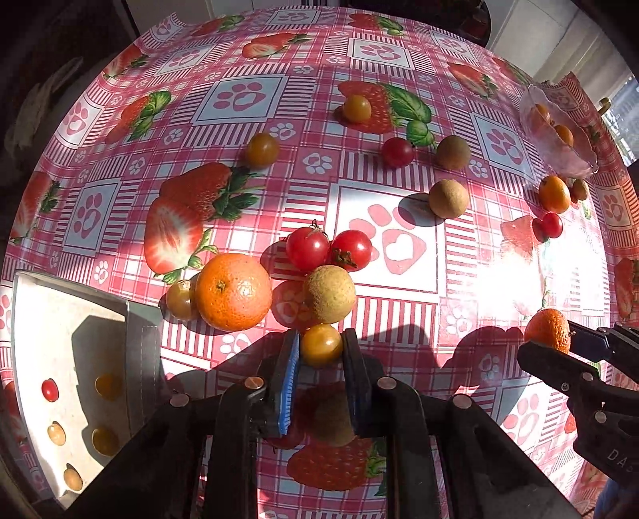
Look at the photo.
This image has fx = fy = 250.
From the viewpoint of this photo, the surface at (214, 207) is 14.8 cm away.
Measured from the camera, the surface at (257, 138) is 13.6 cm away.
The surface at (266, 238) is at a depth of 14.3 cm.
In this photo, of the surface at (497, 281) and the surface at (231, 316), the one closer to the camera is the surface at (231, 316).
